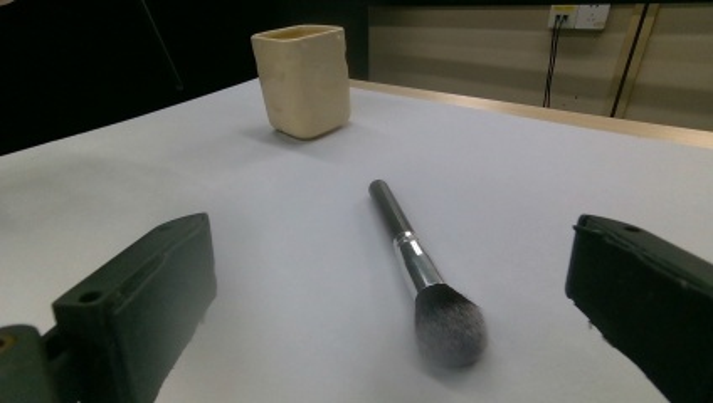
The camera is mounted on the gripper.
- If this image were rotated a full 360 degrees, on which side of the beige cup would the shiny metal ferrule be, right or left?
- Right.
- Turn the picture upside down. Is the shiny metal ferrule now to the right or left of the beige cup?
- Left.
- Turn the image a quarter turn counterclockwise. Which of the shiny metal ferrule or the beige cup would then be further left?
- The beige cup.
